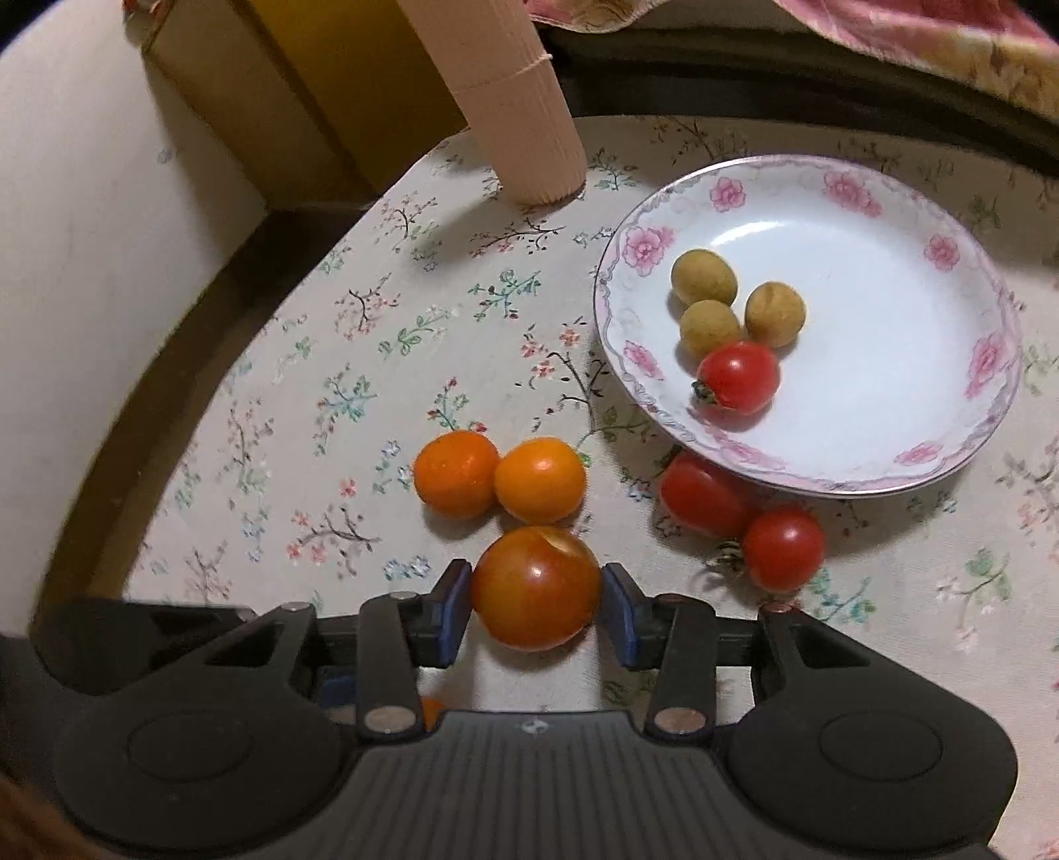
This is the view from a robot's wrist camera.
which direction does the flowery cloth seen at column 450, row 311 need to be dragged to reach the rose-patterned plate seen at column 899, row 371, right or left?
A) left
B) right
B) right
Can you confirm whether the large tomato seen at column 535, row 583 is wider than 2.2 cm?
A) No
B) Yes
B) Yes
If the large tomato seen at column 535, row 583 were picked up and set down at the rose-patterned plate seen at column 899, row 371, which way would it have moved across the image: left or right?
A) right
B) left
A) right
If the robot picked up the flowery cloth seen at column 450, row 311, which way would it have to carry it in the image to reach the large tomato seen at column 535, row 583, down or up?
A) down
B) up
A) down
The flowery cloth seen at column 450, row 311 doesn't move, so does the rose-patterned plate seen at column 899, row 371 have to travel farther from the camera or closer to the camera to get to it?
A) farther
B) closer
A) farther
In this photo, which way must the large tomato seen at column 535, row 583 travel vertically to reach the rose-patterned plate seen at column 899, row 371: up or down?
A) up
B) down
A) up
